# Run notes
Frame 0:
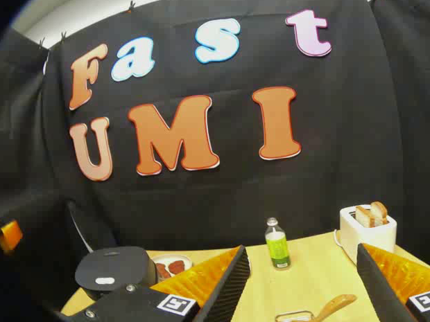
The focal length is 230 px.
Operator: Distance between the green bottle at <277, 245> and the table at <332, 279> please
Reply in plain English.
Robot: The distance of the green bottle at <277, 245> from the table at <332, 279> is about 19.7 cm.
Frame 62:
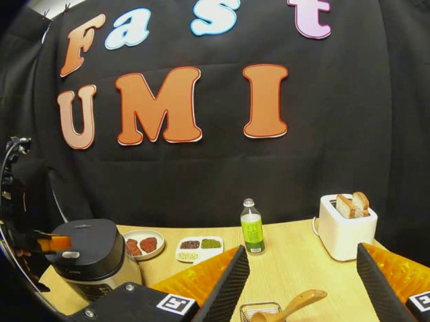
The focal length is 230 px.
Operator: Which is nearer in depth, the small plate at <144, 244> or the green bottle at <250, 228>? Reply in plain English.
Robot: Of the small plate at <144, 244> and the green bottle at <250, 228>, the lower depth value goes to the green bottle.
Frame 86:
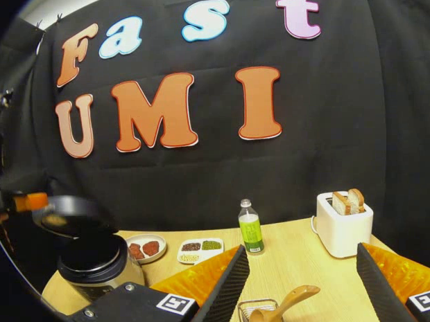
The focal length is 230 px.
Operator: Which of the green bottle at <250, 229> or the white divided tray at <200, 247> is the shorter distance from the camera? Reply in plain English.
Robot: The green bottle at <250, 229> and the white divided tray at <200, 247> differ in depth, and the closer of them is the green bottle.
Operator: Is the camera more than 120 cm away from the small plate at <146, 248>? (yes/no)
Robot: No.
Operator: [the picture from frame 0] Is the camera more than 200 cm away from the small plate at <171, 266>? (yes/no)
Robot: No.
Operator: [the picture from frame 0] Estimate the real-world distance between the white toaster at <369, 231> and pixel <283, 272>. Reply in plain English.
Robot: Straight-line distance, the white toaster at <369, 231> to pixel <283, 272>: 30.9 cm.
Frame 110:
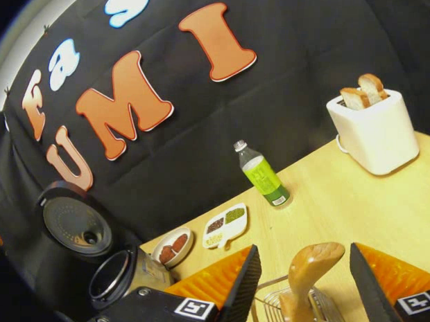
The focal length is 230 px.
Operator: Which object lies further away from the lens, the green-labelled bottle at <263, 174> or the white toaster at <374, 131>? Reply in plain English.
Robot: Comparing the green-labelled bottle at <263, 174> with the white toaster at <374, 131>, the object at greater depth is the green-labelled bottle.
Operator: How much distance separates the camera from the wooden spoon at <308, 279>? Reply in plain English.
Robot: The picture puts the wooden spoon at <308, 279> at a depth of 10.9 cm.
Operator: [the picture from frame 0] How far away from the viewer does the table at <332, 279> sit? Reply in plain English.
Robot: The table at <332, 279> is at a depth of 46.3 cm.
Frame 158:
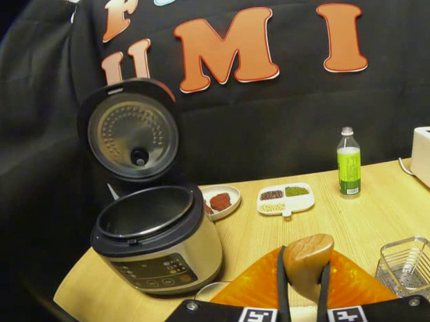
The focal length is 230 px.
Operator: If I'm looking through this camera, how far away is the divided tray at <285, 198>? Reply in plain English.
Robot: From the lens, the divided tray at <285, 198> is about 57.7 cm away.
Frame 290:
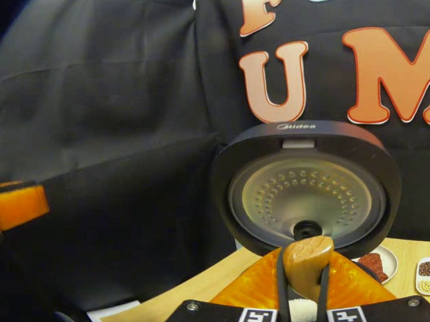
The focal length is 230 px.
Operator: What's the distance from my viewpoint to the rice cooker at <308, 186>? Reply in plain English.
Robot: The distance between the camera and the rice cooker at <308, 186> comes out to 23.7 cm.
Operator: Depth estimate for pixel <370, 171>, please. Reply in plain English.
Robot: The estimated depth of pixel <370, 171> from the camera is 17.4 cm.
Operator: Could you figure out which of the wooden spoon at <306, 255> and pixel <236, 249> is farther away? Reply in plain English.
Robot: Between the wooden spoon at <306, 255> and pixel <236, 249>, the greater distance from the camera belongs to pixel <236, 249>.
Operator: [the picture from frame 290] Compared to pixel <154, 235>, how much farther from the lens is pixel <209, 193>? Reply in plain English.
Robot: The range offset of pixel <209, 193> beyond pixel <154, 235> is 17.3 cm.
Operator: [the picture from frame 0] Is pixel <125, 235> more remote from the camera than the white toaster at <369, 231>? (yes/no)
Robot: Yes.
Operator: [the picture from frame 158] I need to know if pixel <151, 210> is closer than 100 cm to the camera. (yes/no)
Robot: Yes.
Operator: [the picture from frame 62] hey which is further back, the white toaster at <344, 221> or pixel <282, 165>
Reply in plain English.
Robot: Comparing the white toaster at <344, 221> with pixel <282, 165>, the object at greater depth is pixel <282, 165>.
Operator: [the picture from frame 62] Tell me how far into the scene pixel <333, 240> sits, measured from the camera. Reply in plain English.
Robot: Pixel <333, 240> is at a depth of 48.0 cm.
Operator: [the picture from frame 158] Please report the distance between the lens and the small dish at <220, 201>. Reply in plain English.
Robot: From the lens, the small dish at <220, 201> is about 66.4 cm away.
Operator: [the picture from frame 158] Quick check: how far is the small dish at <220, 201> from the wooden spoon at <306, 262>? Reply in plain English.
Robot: The Euclidean distance from the small dish at <220, 201> to the wooden spoon at <306, 262> measures 57.2 cm.
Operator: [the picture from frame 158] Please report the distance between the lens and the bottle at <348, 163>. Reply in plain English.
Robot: The distance from the camera to the bottle at <348, 163> is 45.2 cm.
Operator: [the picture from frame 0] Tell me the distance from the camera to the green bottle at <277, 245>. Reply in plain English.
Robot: The distance between the lens and the green bottle at <277, 245> is 58.3 cm.
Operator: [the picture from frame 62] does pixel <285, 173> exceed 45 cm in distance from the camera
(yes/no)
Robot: Yes.
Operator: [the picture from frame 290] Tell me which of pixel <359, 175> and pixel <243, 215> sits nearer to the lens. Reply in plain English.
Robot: Weighing pixel <359, 175> against pixel <243, 215> for camera distance, the nearer is pixel <359, 175>.
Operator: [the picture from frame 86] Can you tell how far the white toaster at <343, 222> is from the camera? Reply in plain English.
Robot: The white toaster at <343, 222> lies at roughly 43.9 cm from the camera.
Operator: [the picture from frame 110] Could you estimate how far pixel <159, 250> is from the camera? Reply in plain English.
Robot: Seen from the camera, pixel <159, 250> lies at a depth of 73.1 cm.
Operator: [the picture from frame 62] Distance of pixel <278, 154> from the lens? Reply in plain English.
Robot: From where the picture was taken, pixel <278, 154> is about 79.3 cm away.
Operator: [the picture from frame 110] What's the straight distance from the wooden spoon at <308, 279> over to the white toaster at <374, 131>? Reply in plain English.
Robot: The wooden spoon at <308, 279> and the white toaster at <374, 131> sit about 30.5 cm from each other.
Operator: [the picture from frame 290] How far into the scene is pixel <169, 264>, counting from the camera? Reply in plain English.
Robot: The distance between the lens and pixel <169, 264> is 90.5 cm.
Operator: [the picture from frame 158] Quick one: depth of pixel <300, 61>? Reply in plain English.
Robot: Along the camera's viewing axis, pixel <300, 61> is 61.8 cm out.
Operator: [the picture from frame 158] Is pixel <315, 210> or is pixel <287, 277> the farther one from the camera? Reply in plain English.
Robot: Of pixel <315, 210> and pixel <287, 277>, the camera is farther from pixel <315, 210>.
